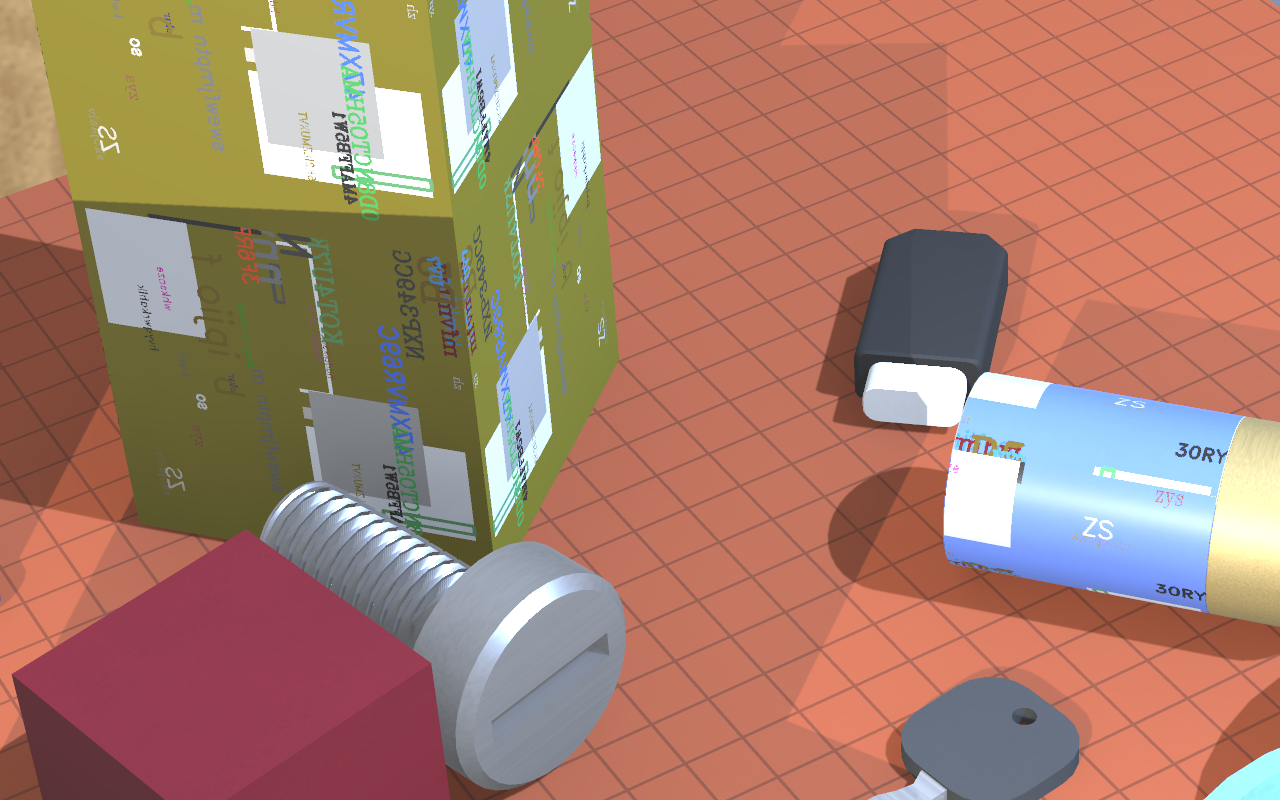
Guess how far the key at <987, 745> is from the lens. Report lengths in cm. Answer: About 53.2 cm.
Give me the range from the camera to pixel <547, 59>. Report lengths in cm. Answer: About 55.5 cm.
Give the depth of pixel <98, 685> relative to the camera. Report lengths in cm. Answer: About 49.6 cm.
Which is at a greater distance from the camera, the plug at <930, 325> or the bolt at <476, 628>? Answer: The plug.
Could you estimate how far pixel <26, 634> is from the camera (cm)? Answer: About 57.2 cm.
